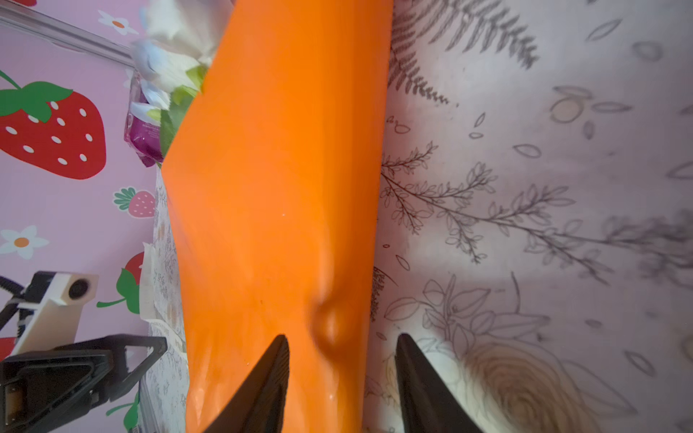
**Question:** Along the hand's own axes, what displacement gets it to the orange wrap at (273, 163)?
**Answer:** Left by 3.3 centimetres, up by 5.3 centimetres and forward by 5.8 centimetres.

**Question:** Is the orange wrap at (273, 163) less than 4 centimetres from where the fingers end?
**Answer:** No.

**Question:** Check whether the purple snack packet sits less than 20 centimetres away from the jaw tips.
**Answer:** No.

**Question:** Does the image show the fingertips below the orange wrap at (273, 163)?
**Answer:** Yes.

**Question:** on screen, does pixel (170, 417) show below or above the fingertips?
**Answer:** Below.

